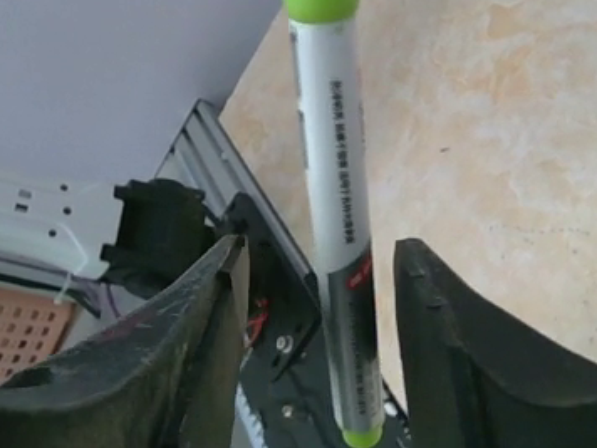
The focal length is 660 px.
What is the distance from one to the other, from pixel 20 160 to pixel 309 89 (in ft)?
2.533

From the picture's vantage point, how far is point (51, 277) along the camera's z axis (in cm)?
86.6

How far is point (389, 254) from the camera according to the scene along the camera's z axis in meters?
0.477

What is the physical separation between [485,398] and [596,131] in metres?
0.340

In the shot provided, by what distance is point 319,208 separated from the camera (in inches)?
4.38

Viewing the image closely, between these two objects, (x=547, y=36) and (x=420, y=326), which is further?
(x=547, y=36)

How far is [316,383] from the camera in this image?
0.497 metres

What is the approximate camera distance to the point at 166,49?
0.774 meters

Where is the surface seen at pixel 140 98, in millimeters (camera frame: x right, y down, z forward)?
(-191, -153, 799)

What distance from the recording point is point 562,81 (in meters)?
0.390

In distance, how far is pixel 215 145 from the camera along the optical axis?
754mm

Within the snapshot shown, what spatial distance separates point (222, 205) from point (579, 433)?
660 millimetres

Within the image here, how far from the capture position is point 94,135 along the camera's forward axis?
31.80 inches

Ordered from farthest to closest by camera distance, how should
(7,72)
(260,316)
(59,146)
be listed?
(59,146)
(7,72)
(260,316)

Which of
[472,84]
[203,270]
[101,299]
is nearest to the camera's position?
[203,270]

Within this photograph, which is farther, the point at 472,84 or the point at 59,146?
the point at 59,146

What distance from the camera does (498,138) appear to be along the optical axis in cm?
42.1

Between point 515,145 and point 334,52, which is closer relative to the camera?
point 334,52

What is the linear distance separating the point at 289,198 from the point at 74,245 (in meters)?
0.200

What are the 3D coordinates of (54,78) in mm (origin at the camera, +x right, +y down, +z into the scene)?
(-277, -166, 751)

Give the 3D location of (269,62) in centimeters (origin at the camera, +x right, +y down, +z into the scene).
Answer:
(-3.2, -17.6, 70.8)

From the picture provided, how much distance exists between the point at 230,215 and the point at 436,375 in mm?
574

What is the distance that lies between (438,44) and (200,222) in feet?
0.771
